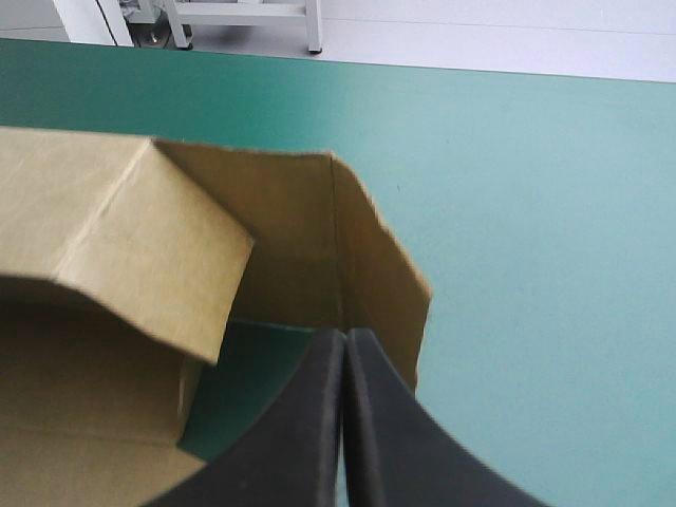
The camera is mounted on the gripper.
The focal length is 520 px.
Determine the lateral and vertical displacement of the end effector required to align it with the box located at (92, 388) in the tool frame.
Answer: left: 17.8 cm / down: 16.8 cm
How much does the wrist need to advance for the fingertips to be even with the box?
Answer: about 21.0 cm
